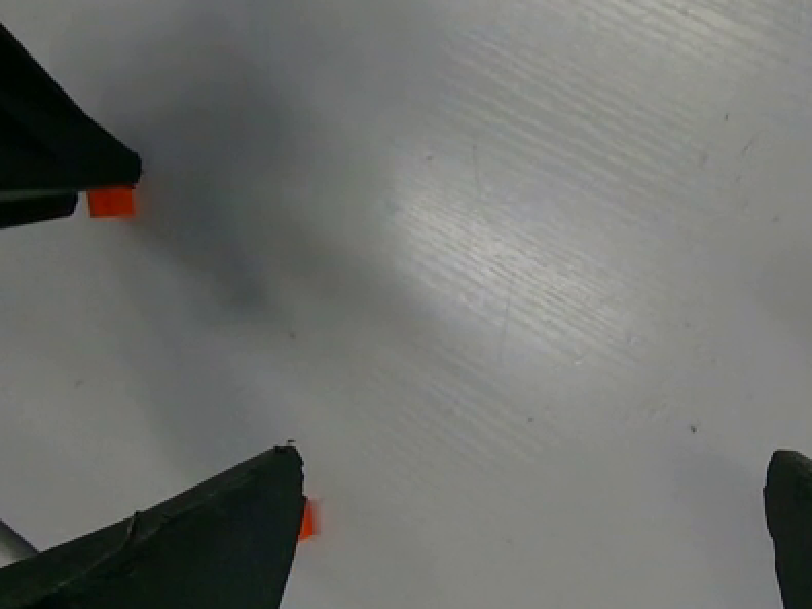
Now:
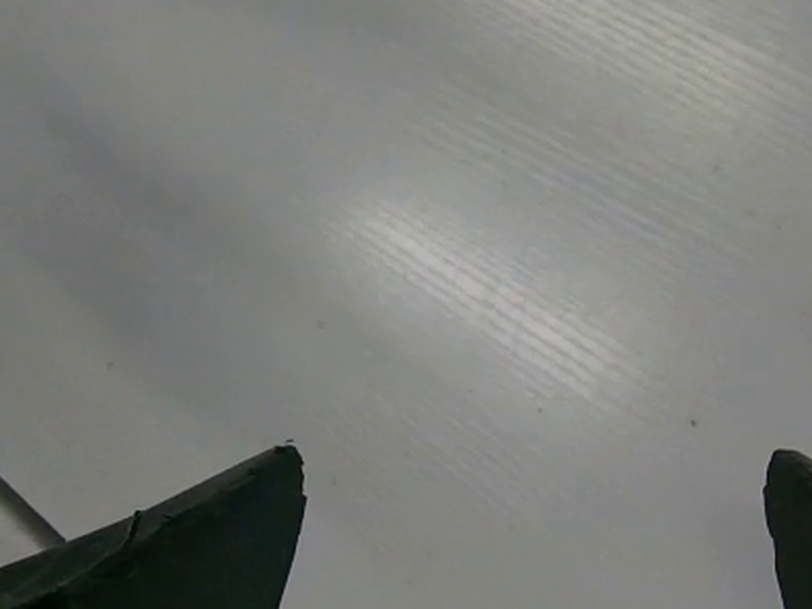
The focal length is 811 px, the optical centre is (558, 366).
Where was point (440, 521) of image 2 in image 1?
[435, 535]
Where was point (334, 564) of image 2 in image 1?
[328, 581]
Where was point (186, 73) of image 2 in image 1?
[128, 72]
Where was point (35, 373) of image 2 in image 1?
[4, 395]
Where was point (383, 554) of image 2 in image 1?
[378, 569]
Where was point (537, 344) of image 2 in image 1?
[523, 350]
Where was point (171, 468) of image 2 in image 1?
[153, 488]
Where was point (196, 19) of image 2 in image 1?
[133, 13]
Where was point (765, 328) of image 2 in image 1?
[765, 326]
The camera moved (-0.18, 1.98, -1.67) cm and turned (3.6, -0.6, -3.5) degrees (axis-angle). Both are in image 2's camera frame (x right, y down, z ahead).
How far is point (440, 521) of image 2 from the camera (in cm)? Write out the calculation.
In image 1: (435, 535)
Lens distortion: small
Corrected for the turn = (435, 535) rotated by (-3.6, 0.6, 3.5) degrees = (430, 581)
Shift in y = 581 - 521 = 60 px
Pixels from centre = 581 - 366 = 215 px
Depth = (focal length * move down - pixels from centre * move ahead) / shift = (811 * 1.98 - 215 * (-1.67)) / 60 = (1605.78 - (-359.05)) / 60 = 1964.83 / 60 = 32.7 cm
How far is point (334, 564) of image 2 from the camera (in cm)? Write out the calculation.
In image 1: (328, 581)
Lens distortion: small
Corrected for the turn = (328, 581) rotated by (-3.6, 0.6, 3.5) degrees = (319, 621)
Shift in y = 621 - 564 = 57 px
Pixels from centre = 621 - 366 = 255 px
Depth = (focal length * move down - pixels from centre * move ahead) / shift = (811 * 1.98 - 255 * (-1.67)) / 57 = (1605.78 - (-425.85)) / 57 = 2031.63 / 57 = 35.6 cm
